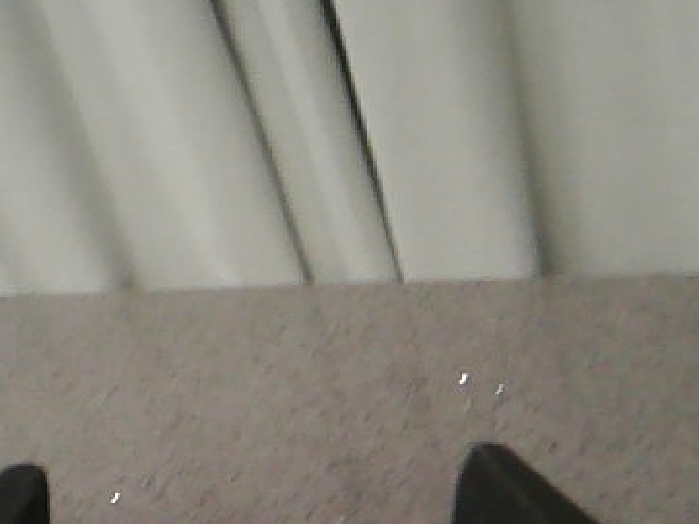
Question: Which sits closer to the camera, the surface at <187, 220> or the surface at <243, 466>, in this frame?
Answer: surface at <243, 466>

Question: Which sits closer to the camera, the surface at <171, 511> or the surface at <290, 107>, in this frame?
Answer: surface at <171, 511>

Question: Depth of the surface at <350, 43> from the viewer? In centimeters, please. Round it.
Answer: 59

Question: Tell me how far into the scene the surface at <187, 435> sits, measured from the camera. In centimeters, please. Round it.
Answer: 57

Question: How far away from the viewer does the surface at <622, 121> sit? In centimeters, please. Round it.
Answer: 59

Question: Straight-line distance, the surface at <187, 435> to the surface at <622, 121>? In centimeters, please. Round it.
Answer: 32

